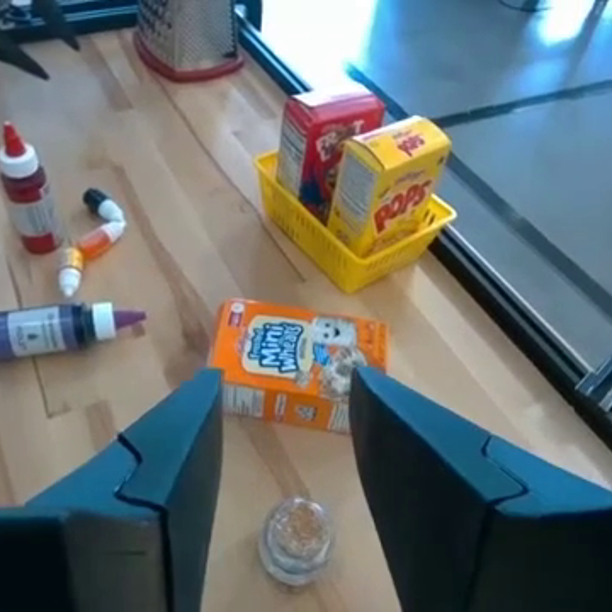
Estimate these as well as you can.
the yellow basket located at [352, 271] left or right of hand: Right.
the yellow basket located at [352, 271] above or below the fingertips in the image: Above.
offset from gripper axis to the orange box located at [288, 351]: 1.9 cm right, then 11.2 cm down.
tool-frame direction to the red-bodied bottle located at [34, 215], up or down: Down.
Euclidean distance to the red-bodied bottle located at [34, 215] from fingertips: 40.1 cm.
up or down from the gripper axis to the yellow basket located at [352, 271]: Down.
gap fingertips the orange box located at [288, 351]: 27.6 cm.
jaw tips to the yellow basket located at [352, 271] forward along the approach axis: 33.2 cm.
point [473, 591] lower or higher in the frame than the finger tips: Lower.
